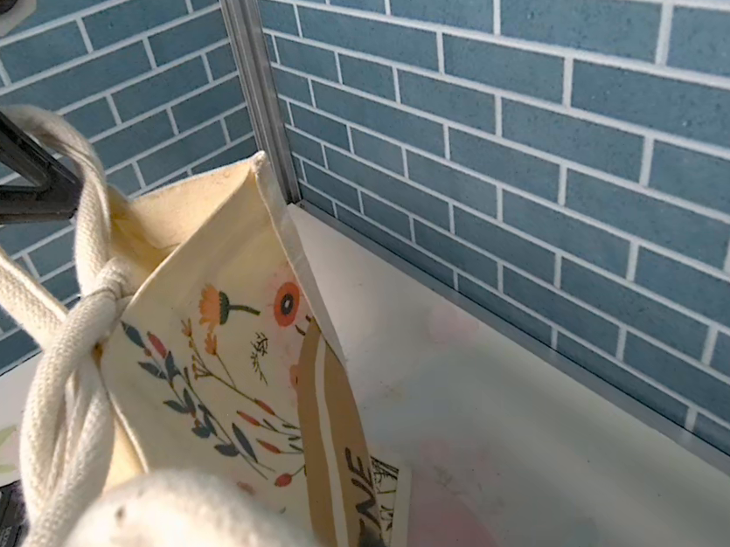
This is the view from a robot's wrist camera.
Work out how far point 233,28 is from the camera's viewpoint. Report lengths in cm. 71.7
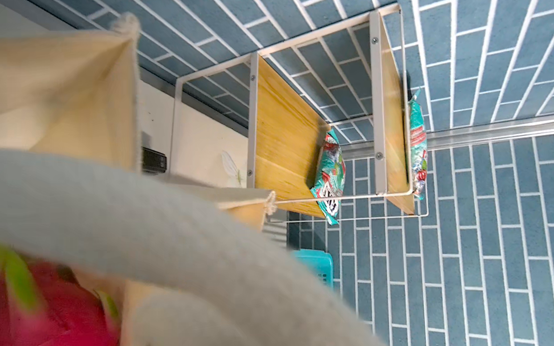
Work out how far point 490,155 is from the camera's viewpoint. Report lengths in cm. 65.9
